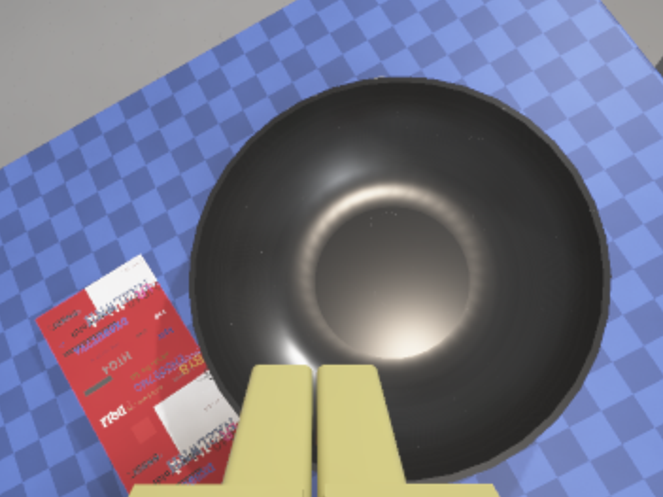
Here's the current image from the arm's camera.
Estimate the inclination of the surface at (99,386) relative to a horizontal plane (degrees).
11 degrees
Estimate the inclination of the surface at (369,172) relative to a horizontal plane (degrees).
28 degrees
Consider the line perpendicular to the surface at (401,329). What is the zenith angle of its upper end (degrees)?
0 degrees
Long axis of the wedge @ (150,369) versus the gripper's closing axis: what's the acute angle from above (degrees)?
55 degrees
